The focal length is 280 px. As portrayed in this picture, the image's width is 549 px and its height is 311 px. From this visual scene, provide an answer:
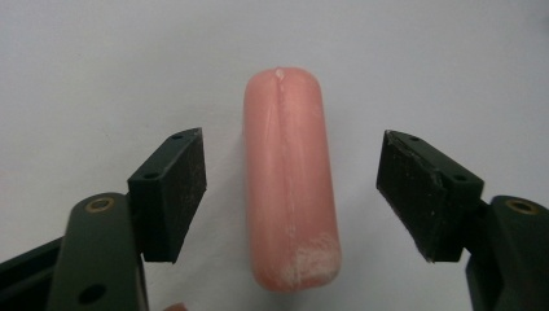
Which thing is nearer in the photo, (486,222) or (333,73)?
(486,222)

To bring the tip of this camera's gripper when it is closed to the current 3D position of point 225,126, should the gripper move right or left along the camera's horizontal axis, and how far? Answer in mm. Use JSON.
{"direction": "left", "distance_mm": 31}

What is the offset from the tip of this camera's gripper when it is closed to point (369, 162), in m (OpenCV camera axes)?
(0.047, 0.008, 0.046)

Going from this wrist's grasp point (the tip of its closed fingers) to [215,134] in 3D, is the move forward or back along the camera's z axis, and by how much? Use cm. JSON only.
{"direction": "forward", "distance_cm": 4.2}

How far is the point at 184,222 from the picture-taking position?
8.7 centimetres

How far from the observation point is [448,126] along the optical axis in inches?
6.45

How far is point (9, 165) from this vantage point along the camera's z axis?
135 millimetres

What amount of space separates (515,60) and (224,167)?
0.20m

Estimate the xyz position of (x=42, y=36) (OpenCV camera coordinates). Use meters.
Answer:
(-0.129, -0.066, 0.155)

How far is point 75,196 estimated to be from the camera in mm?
135

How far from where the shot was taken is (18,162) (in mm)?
136

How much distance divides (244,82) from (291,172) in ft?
0.28

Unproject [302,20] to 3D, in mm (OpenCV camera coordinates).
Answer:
(17, -84, 173)

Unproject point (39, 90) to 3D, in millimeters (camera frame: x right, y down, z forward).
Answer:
(-124, -35, 147)

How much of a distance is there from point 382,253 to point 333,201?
0.218ft

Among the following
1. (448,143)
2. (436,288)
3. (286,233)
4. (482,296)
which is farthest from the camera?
(448,143)

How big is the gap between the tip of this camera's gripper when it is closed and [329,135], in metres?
0.05

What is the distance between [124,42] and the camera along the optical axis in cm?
15.9

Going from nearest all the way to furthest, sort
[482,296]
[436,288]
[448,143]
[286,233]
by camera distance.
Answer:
[482,296] < [286,233] < [436,288] < [448,143]

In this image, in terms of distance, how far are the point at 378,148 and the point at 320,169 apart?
7.4cm

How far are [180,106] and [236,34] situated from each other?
56 mm

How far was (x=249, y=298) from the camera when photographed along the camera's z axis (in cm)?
13.0

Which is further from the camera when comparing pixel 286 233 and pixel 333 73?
pixel 333 73

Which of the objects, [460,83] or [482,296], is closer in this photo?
[482,296]

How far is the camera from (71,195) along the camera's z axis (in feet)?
0.44

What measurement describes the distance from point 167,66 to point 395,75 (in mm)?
134

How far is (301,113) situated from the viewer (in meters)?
0.10
